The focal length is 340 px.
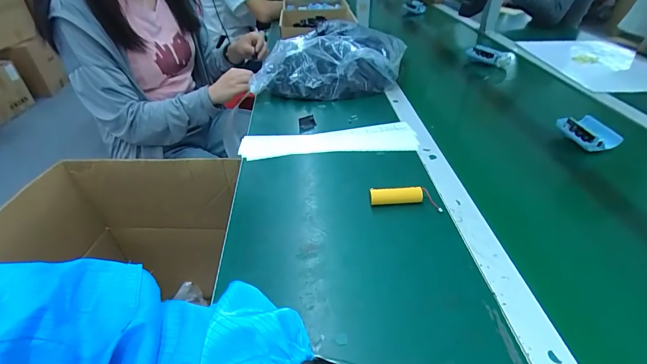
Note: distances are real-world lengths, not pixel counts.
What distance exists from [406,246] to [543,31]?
1.327 m

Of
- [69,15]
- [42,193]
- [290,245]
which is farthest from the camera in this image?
[42,193]

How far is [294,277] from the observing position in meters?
0.382

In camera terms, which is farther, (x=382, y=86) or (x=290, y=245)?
(x=382, y=86)

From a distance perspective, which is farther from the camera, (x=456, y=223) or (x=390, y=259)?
(x=456, y=223)

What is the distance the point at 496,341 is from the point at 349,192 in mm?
255

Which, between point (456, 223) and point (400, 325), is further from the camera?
point (456, 223)

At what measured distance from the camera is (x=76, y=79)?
0.714 meters

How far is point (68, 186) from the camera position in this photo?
2.563 ft

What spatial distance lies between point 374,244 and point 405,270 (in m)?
0.051

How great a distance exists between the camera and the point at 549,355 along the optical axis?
31.0 cm

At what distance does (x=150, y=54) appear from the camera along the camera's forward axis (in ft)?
2.562

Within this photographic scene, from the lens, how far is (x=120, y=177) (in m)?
0.788

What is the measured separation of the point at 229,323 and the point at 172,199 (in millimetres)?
658

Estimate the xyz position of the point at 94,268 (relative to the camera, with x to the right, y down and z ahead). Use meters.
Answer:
(-0.198, 0.075, 0.295)

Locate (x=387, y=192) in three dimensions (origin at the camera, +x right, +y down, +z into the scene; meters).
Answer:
(0.089, 0.015, 0.473)

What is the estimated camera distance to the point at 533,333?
32.7 cm

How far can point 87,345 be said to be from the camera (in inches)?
9.97

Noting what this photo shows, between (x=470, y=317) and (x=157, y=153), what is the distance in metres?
0.809

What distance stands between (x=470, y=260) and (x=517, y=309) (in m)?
0.068

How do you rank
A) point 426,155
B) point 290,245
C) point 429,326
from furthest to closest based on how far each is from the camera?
1. point 426,155
2. point 290,245
3. point 429,326

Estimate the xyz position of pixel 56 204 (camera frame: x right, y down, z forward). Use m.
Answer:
(-0.624, 0.052, 0.796)

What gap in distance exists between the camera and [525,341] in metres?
0.319
